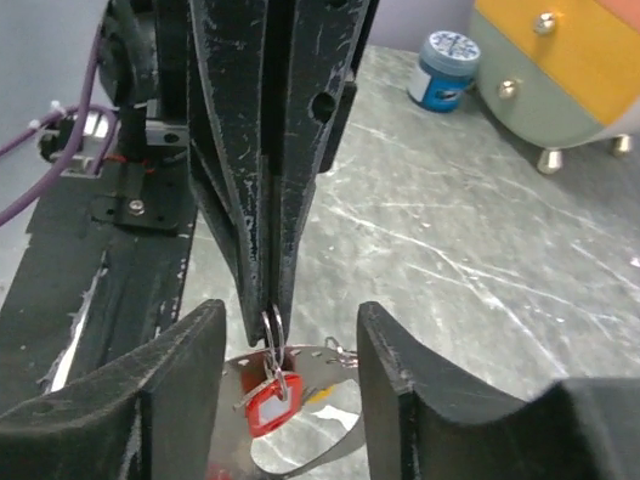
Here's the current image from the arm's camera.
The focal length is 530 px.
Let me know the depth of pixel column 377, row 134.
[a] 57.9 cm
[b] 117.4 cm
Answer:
[a]
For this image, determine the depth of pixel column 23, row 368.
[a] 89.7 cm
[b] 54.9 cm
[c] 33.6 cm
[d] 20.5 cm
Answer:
[c]
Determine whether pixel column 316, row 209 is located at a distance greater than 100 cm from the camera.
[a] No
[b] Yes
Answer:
[a]
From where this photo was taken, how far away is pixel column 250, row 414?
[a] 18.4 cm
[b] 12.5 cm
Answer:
[a]
